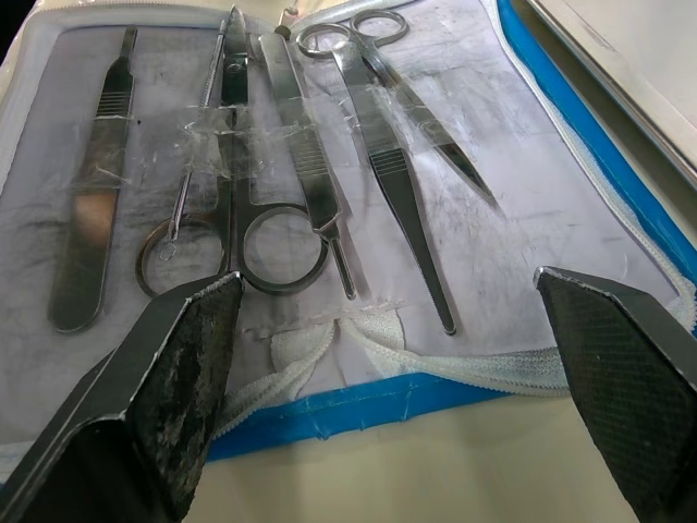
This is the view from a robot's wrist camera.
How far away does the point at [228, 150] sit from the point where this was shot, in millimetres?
130 millimetres
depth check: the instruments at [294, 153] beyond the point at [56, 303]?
yes
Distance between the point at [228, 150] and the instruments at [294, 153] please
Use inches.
0.8 inches
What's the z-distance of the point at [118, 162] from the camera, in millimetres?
128 millimetres
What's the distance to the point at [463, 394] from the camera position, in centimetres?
9.2 centimetres
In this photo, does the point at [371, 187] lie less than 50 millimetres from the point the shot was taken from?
no
